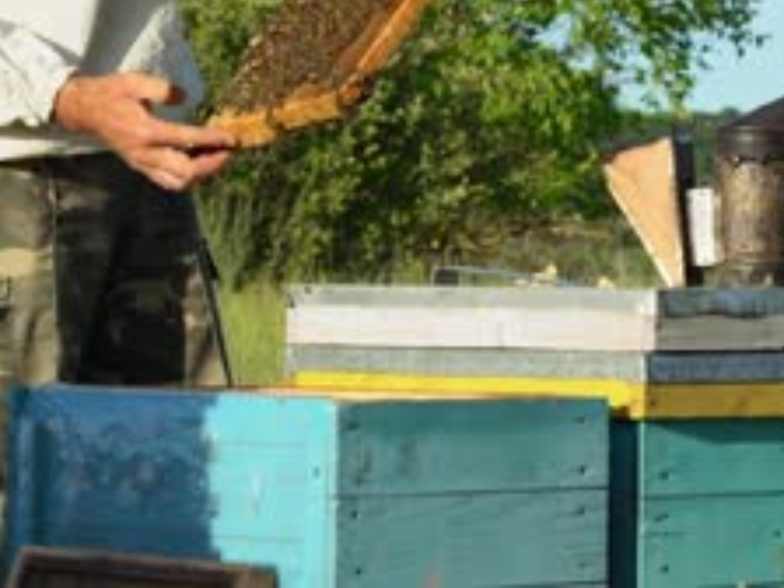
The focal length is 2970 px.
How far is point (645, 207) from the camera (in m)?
4.309
